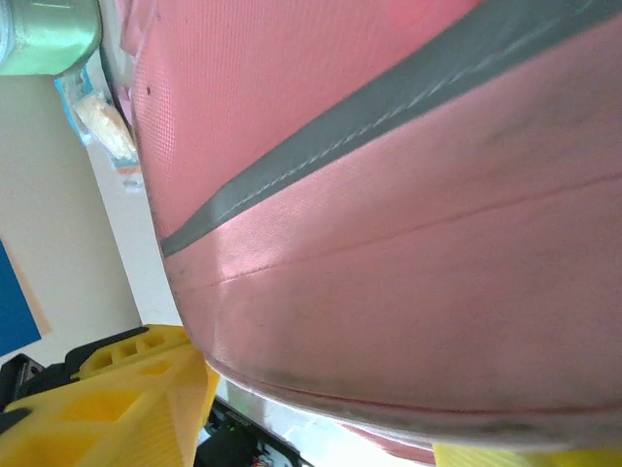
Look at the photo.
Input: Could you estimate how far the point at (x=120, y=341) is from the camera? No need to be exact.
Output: 19 centimeters.
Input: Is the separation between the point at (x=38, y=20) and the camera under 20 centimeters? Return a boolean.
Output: False
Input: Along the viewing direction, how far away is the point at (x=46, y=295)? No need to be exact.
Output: 58 centimeters.
